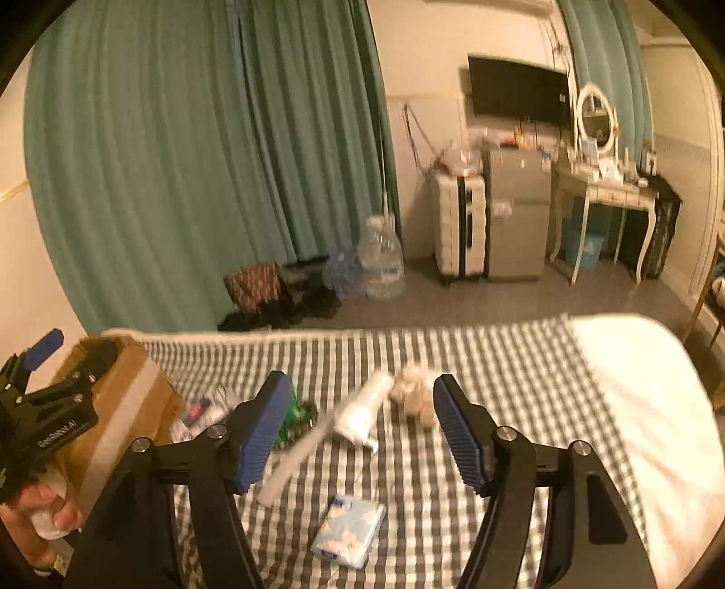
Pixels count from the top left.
### Need the camera-distance difference: the checked cloth @ (521, 363) minus the pale tissue pack @ (349, 530).
5.6 in

### quick q: the white tube @ (363, 410) under 7 in from the cam? True or false?
false

### Camera distance of the crumpled beige wrapper @ (415, 394)?
11.7 in

### Can you tell me whether the point at (222, 470) or the point at (398, 535) is closer to the camera?
the point at (222, 470)

### Which one's nearer, the point at (186, 306) or the point at (393, 364)?
the point at (393, 364)

